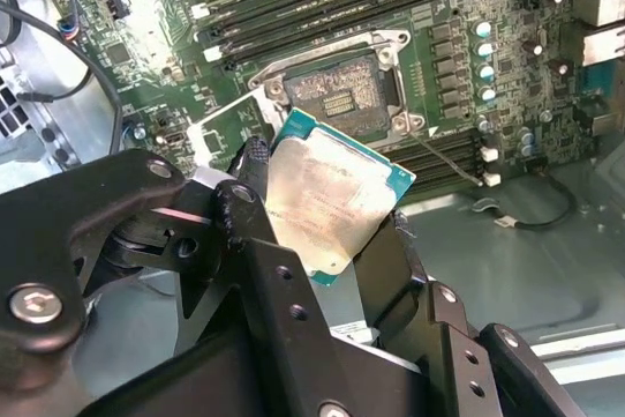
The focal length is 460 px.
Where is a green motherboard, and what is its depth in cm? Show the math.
Position in the image: (462, 54)
Edge pixels: (107, 72), (615, 72)
Apparent size = 615 − 107 = 508 px
Actual size ≈ 30.9 cm
Distance from the camera = focal length × actual size ÷ apparent size = 460 × 30.9 ÷ 508 = 28.0 cm
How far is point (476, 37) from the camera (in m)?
0.27
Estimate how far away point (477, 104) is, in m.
0.29
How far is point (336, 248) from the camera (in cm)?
15.4
